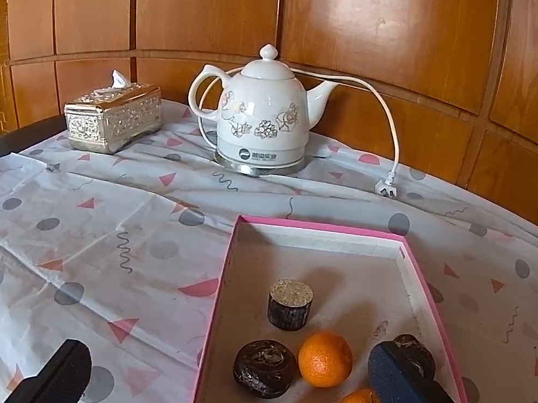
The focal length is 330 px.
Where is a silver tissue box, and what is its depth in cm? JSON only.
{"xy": [103, 119], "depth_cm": 50.6}
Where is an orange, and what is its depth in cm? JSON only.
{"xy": [323, 354], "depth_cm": 19.9}
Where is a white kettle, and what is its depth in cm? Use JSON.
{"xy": [266, 115], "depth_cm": 44.0}
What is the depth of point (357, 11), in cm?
41.9
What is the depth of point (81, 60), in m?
0.776
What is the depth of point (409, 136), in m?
0.486
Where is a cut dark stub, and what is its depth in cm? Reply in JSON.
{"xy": [290, 298], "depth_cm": 25.0}
